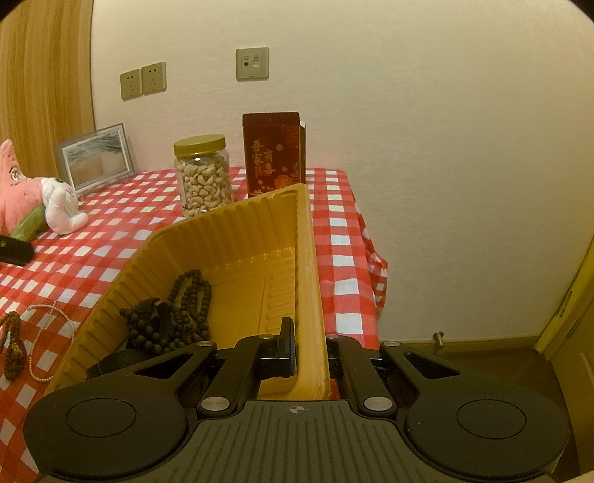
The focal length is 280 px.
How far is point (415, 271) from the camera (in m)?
0.860
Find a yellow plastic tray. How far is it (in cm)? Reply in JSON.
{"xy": [230, 237], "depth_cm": 32.3}
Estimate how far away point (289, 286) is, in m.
0.245
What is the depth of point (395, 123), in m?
0.621
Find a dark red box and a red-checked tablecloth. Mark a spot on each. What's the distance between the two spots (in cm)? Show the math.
Dark red box: pixel (273, 152), depth ≈ 46.8 cm
Red-checked tablecloth: pixel (111, 222), depth ≈ 46.9 cm
Offset across the image ≈ 35.4 cm
Depth offset = 46.9 - 46.8 = 0.1 cm
Straight-line distance = √(offset across the image² + depth offset²) = √(35.4² + 0.1²) = 35.4 cm
